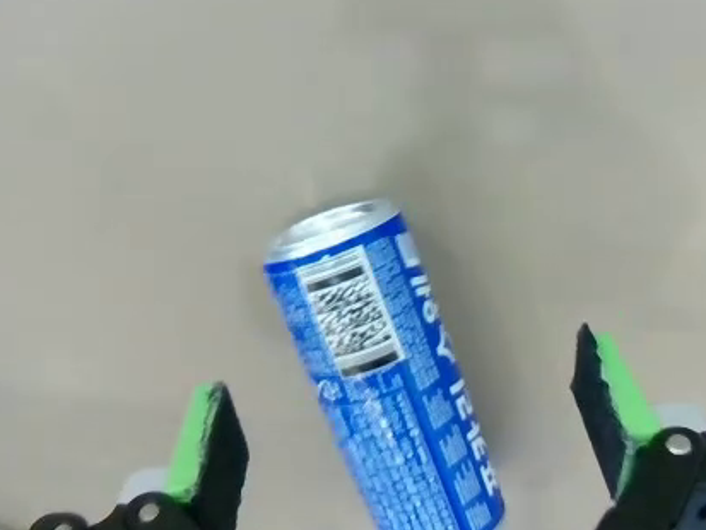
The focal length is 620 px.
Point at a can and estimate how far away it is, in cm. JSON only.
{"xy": [347, 279], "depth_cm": 19.1}
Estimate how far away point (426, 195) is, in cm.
23.0
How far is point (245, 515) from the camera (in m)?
0.268
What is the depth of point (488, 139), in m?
0.223
